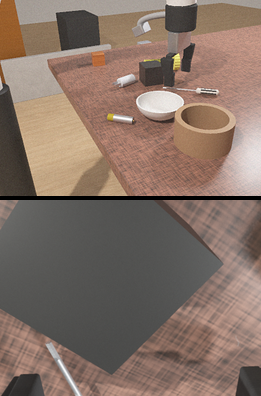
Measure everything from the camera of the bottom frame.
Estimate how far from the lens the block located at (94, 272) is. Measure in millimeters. The block located at (94, 272) lies at roughly 71 millimeters from the camera.
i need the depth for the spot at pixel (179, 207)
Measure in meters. In camera coordinates, the spot at pixel (179, 207) has a depth of 0.109 meters.
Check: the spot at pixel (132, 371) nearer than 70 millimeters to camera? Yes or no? No.
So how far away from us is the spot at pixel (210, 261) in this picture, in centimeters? From the lens, the spot at pixel (210, 261) is about 6.9 centimeters away.
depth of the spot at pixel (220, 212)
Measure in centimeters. Looking through the camera, the spot at pixel (220, 212) is about 11.0 centimeters away.
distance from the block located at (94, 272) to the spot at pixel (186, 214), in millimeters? The straight-line distance between the block located at (94, 272) and the spot at pixel (186, 214) is 57 millimeters.
